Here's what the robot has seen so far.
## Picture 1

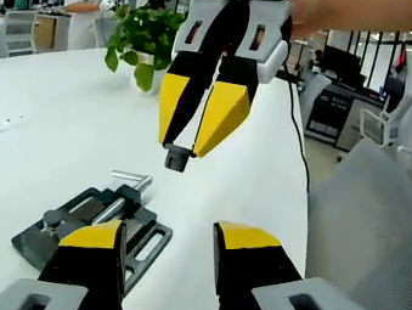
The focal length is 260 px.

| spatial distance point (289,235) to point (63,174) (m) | 0.37 |
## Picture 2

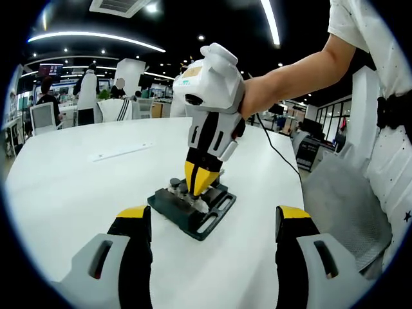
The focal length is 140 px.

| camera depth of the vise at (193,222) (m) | 0.20 |
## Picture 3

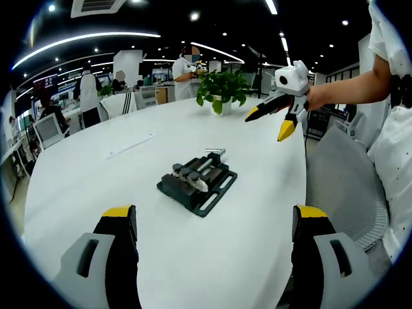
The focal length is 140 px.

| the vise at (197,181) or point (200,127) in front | vise at (197,181) |
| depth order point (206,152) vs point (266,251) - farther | point (206,152) |
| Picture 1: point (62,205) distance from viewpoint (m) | 0.30 |
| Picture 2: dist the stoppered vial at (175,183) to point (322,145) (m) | 3.13 |
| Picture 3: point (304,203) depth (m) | 0.25 |
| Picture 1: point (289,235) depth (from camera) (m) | 0.38 |
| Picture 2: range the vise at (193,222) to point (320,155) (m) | 3.14 |
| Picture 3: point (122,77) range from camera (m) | 2.88 |
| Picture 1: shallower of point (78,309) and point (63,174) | point (78,309) |
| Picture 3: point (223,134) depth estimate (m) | 0.57 |
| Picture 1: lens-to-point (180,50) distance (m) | 0.17 |
